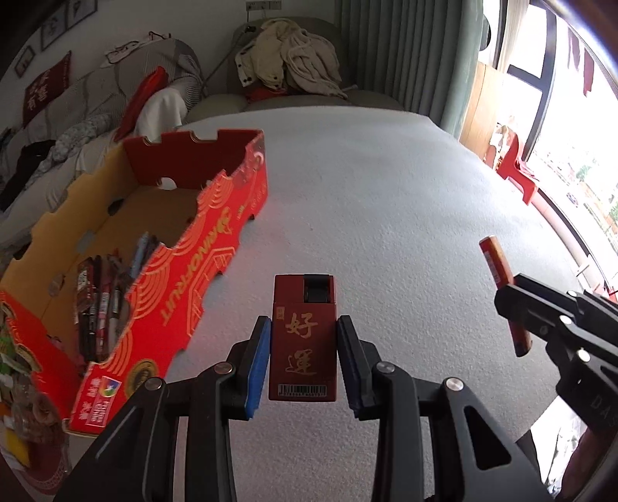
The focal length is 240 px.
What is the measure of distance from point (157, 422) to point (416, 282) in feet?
0.738

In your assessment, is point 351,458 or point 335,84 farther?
point 335,84

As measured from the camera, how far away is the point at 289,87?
99.2 centimetres

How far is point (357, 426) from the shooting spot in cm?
13.5

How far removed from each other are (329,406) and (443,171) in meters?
0.420

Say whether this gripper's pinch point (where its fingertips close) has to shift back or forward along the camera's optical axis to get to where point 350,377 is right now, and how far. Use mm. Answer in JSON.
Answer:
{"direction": "back", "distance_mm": 51}

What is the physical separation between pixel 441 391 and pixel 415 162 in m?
0.407

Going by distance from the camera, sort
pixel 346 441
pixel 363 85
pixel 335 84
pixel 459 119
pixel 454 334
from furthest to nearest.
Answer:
1. pixel 363 85
2. pixel 335 84
3. pixel 459 119
4. pixel 454 334
5. pixel 346 441

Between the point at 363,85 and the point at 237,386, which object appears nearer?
the point at 237,386

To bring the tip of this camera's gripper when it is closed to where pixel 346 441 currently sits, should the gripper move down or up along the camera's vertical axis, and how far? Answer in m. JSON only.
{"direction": "down", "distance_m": 0.088}

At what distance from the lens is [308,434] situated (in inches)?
5.22

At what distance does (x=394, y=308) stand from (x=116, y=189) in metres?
0.399

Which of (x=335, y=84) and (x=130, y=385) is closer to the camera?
(x=130, y=385)

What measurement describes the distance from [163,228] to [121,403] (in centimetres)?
20.7

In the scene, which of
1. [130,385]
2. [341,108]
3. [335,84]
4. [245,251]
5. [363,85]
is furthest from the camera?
[363,85]

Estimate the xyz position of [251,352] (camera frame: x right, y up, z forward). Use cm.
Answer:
(-2.1, -3.5, 8.9)

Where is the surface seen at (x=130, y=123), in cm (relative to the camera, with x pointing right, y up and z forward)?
(-79.1, 64.3, 72.7)

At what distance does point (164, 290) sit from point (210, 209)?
6.7 centimetres

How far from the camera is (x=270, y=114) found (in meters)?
0.495

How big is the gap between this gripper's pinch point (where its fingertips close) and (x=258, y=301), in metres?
0.077

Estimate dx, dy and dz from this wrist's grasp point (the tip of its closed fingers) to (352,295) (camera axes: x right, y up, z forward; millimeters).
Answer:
(43, 7, 72)

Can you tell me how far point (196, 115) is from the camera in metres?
0.760

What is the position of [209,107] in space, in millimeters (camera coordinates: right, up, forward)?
(-391, 656, 784)

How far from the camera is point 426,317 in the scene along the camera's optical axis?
18.8 centimetres

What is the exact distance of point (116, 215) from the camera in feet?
0.866

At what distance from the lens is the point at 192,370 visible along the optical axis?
157mm

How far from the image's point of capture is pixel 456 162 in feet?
1.281
